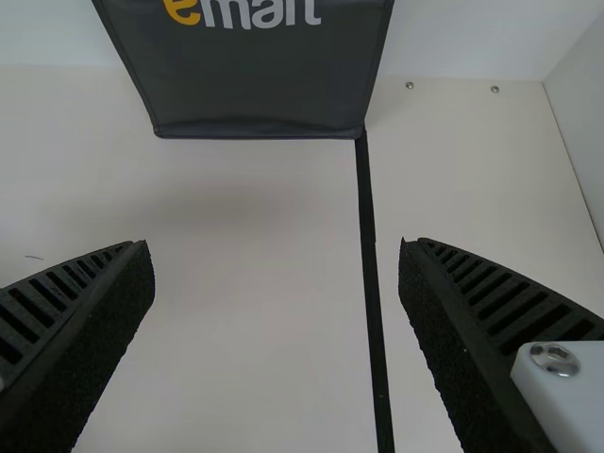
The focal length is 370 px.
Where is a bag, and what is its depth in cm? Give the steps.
Location: (219, 68)
Endpoints: (127, 69), (377, 69)
Size in pixels = 377 - 127 = 250 px
Physical size ≈ 28.9 cm
Depth = focal length * physical size / size in pixels = 370 * 28.9 / 250 = 42.8 cm
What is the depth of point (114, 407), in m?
0.378
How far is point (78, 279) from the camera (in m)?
0.091
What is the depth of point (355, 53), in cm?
40.5
